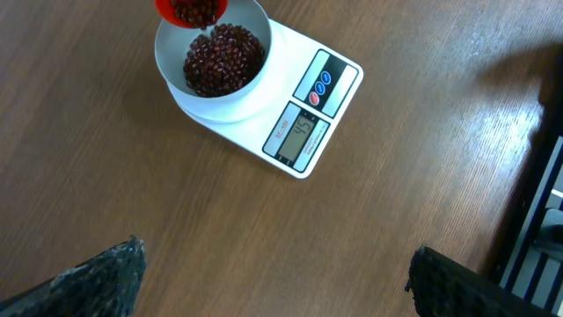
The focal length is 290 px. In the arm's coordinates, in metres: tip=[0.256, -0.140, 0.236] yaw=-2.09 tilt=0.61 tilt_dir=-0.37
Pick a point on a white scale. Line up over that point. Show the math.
White scale: at (280, 121)
Where the gripper would land: (303, 218)
Gap right in the picture ≈ -0.026 m
Gap up in the picture ≈ 0.111 m
Picture right, in the arm's axes = (cos(yaw), sin(yaw)) = (cos(-2.09), sin(-2.09)) = (-0.496, -0.868)
Picture up, in the arm's axes = (-sin(yaw), cos(yaw)) = (0.868, -0.496)
Move = gap right · picture right + gap up · picture up = -0.026 · (-0.496, -0.868) + 0.111 · (0.868, -0.496) = (0.109, -0.032) m
New position = tip + move = (0.256, -0.140) + (0.109, -0.032) = (0.365, -0.172) m
Distance to move = √(0.109² + (-0.032)²) = 0.114 m
Lined up to begin with (within 0.02 m)? 0.114 ≥ 0.02, so no
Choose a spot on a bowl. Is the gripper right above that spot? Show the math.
Bowl: at (244, 14)
Where the gripper would land: (303, 218)
Gap right in the picture ≈ -0.061 m
Gap up in the picture ≈ 0.221 m
Picture right, in the arm's axes = (cos(yaw), sin(yaw)) = (cos(-2.09), sin(-2.09)) = (-0.496, -0.868)
Picture up, in the arm's axes = (-sin(yaw), cos(yaw)) = (0.868, -0.496)
Move = gap right · picture right + gap up · picture up = -0.061 · (-0.496, -0.868) + 0.221 · (0.868, -0.496) = (0.222, -0.057) m
New position = tip + move = (0.256, -0.140) + (0.222, -0.057) = (0.478, -0.197) m
Distance to move = √(0.222² + (-0.057)²) = 0.229 m
Lined up (within 0.02 m)? 0.229 ≥ 0.02, so no
